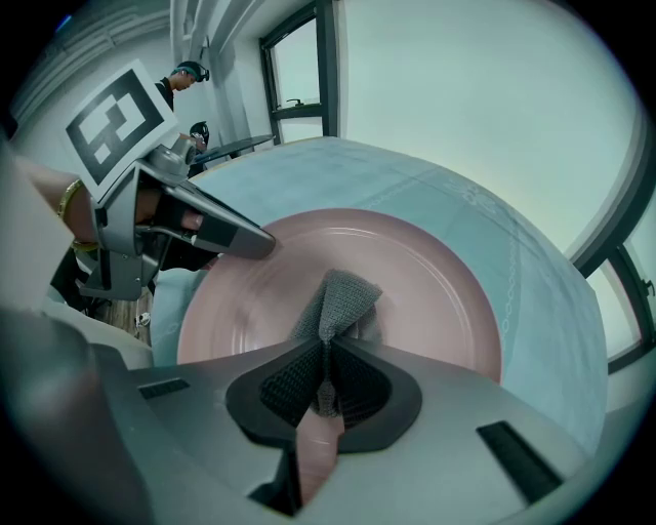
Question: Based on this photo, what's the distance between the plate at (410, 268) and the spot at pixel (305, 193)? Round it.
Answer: 22 centimeters

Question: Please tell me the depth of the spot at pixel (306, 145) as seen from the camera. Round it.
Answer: 55 centimeters

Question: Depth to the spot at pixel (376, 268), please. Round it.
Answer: 16 centimeters

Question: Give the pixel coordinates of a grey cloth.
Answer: (337, 300)

